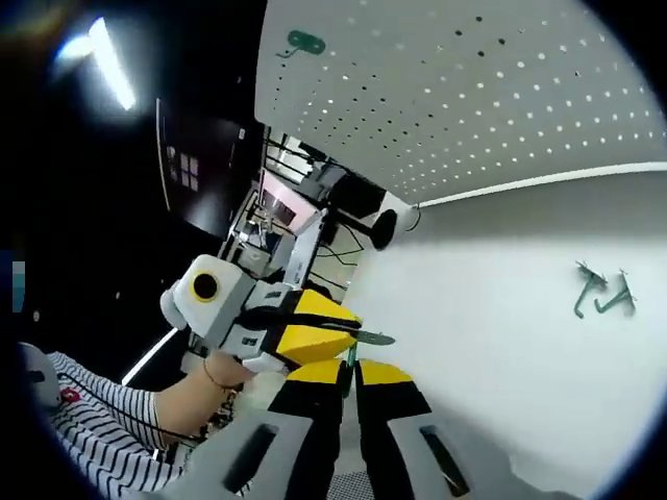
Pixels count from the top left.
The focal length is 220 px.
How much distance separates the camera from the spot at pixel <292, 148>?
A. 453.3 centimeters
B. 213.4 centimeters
A. 453.3 centimeters

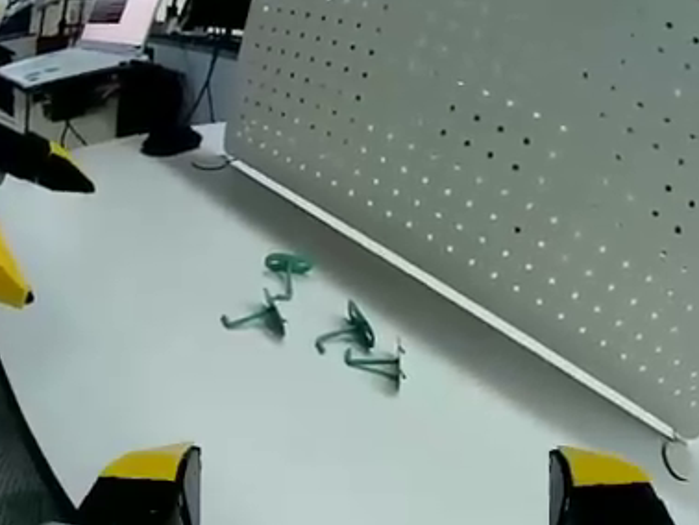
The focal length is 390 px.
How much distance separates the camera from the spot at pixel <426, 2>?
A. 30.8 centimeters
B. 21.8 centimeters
A. 30.8 centimeters

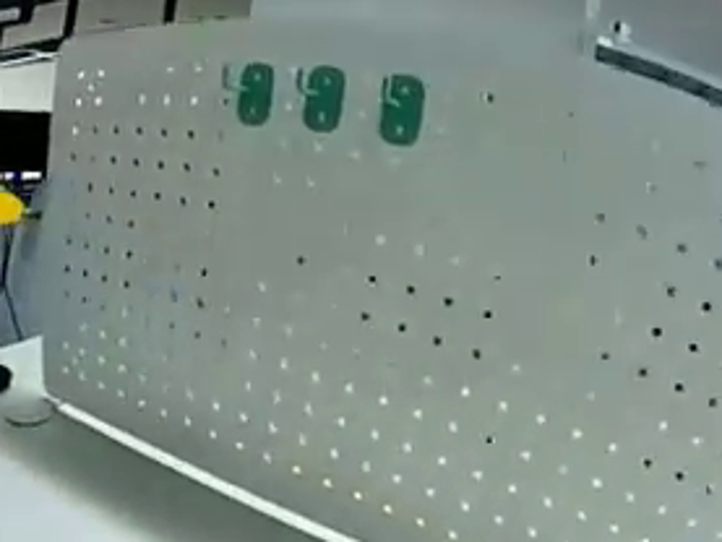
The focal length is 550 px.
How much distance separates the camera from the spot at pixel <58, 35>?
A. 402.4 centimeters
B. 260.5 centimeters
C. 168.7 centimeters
A. 402.4 centimeters

